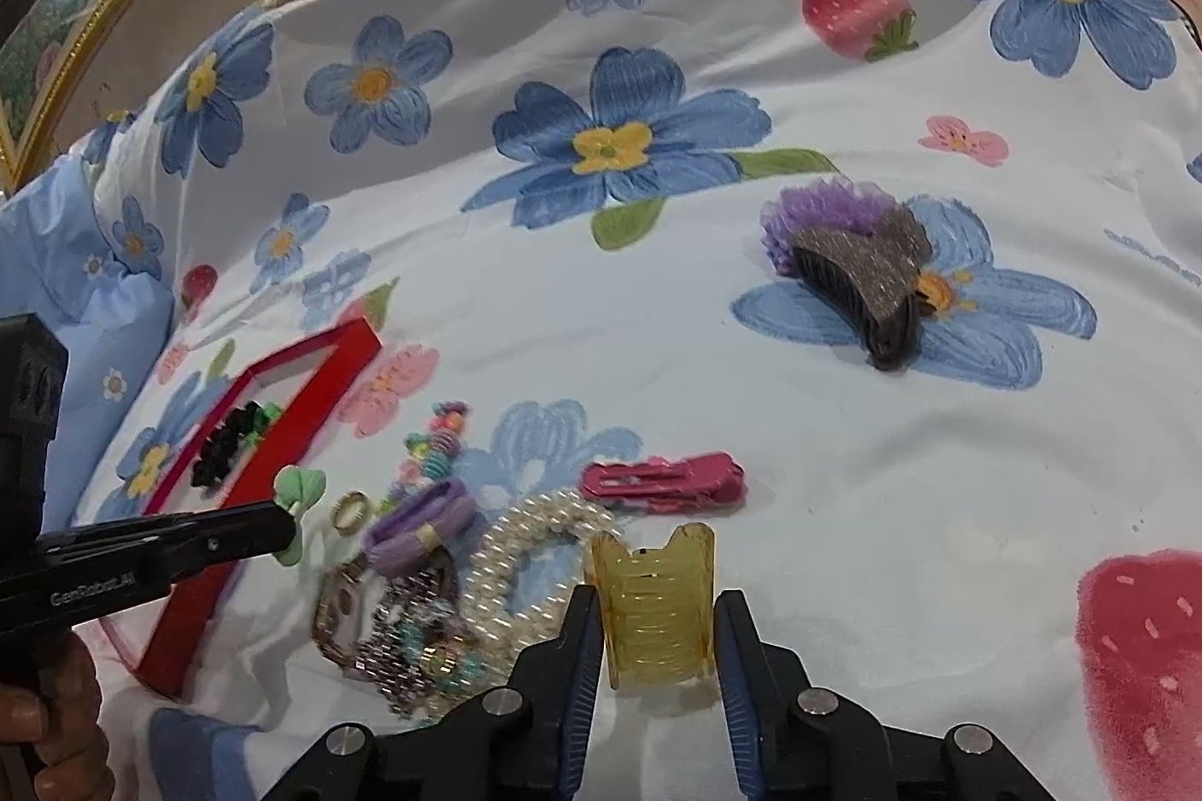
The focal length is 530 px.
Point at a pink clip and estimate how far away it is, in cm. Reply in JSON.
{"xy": [706, 479], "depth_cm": 17.0}
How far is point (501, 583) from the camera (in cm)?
17.4
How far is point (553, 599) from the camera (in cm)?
16.2
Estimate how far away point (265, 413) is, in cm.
32.4
